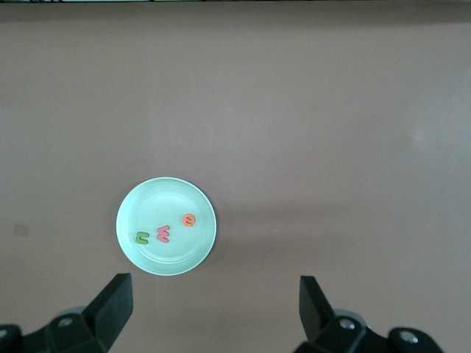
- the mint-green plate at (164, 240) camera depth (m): 0.58
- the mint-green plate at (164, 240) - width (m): 0.20
